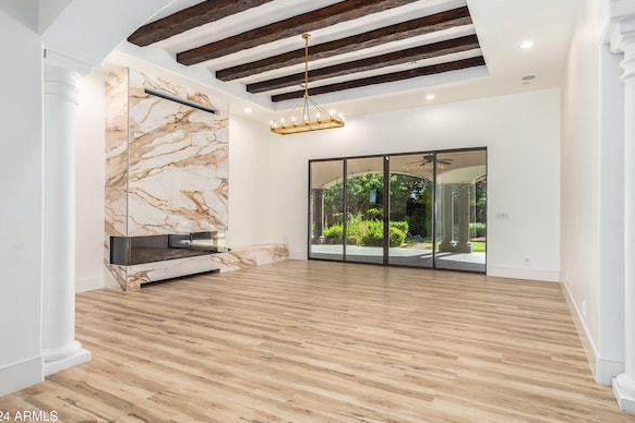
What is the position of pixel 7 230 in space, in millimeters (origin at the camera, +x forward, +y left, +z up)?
(2553, 2065, -125)

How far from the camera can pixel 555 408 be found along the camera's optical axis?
2.29 m

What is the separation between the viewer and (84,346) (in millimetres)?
3447

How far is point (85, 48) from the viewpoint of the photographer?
9.61 feet

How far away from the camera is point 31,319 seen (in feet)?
8.78

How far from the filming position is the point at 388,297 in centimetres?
524

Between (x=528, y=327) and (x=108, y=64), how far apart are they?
6.51 m

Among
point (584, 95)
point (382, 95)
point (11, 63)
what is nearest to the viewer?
point (11, 63)

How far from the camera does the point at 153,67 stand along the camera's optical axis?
18.7 feet

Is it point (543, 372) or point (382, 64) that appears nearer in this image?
point (543, 372)

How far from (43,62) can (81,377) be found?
7.61 ft

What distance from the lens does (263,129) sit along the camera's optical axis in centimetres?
932

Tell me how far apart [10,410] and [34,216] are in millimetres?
1236

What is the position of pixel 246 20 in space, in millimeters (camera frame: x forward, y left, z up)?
(4899, 940, 2529)

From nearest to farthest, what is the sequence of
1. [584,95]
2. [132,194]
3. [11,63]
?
1. [11,63]
2. [584,95]
3. [132,194]

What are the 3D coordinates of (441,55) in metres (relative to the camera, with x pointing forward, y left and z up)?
(5.42, -1.84, 2.32)

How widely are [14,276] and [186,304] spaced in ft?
8.21

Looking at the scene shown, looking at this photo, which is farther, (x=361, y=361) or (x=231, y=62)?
(x=231, y=62)

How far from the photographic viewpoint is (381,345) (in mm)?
3394

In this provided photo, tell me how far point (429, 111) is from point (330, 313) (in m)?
5.02

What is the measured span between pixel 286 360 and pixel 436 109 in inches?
242

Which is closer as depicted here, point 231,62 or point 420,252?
point 231,62

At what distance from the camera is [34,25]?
265 centimetres
